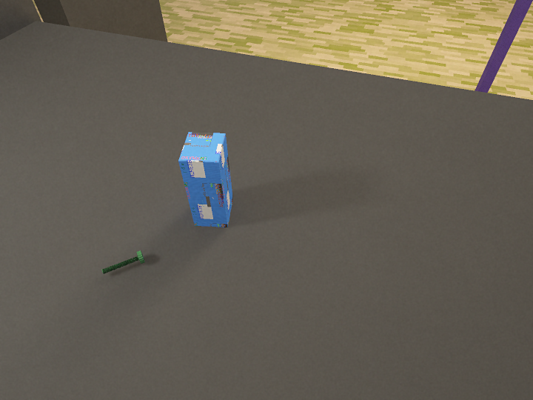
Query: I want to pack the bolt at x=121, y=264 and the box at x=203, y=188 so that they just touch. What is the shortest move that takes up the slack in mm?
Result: 58 millimetres
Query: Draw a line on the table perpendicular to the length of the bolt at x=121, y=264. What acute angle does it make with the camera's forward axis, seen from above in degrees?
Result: 26 degrees
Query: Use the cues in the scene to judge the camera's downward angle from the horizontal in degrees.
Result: 48 degrees
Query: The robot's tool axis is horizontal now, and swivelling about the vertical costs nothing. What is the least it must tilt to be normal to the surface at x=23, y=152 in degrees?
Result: 90 degrees
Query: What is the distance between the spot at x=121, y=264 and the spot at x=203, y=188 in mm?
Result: 105 millimetres
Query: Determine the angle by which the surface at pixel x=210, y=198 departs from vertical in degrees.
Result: 0 degrees
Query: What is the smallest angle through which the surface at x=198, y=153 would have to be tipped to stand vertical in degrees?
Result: 90 degrees
